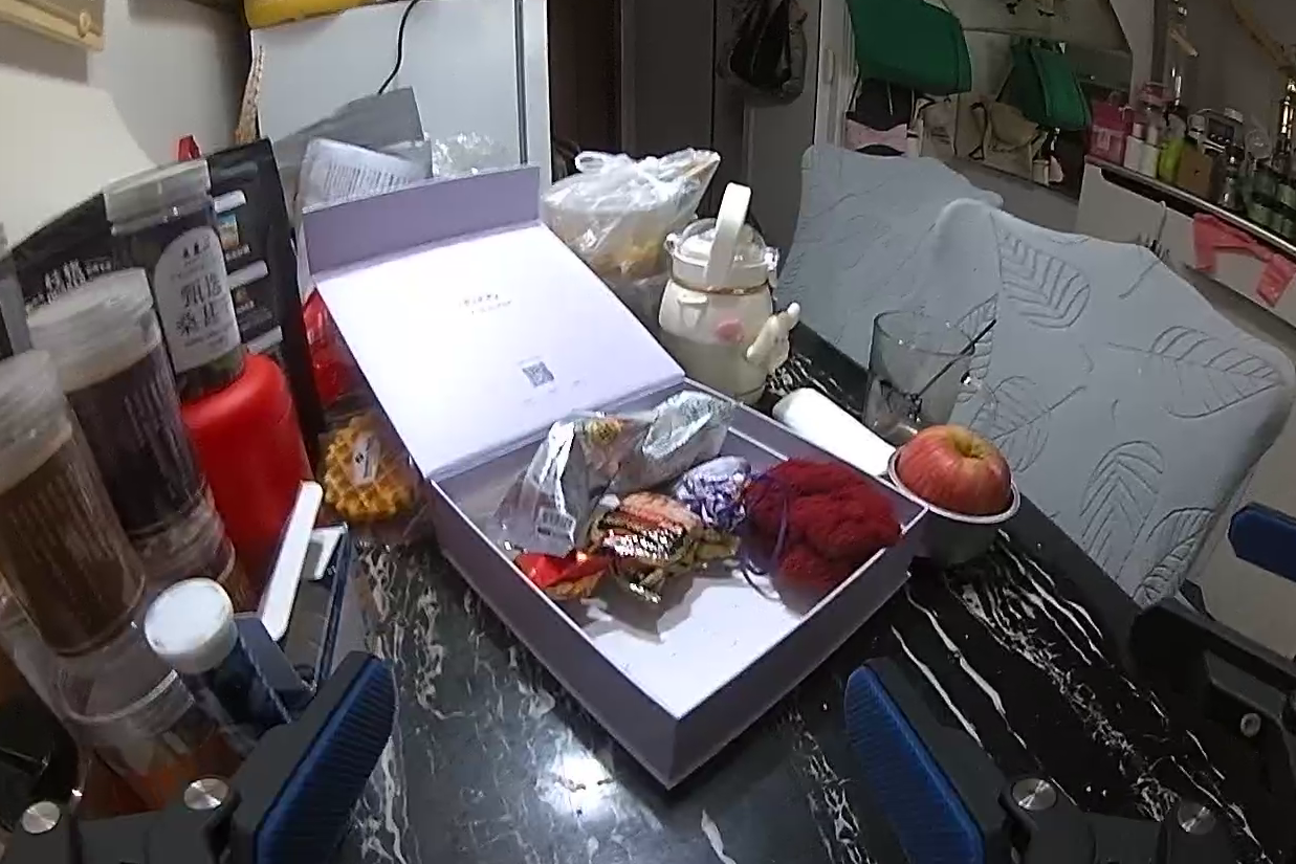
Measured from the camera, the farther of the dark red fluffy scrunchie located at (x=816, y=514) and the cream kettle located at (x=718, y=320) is the cream kettle.
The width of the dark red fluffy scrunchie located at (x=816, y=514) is 7.7 centimeters.
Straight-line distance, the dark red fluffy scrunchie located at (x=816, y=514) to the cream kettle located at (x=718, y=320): 21.3 centimeters.
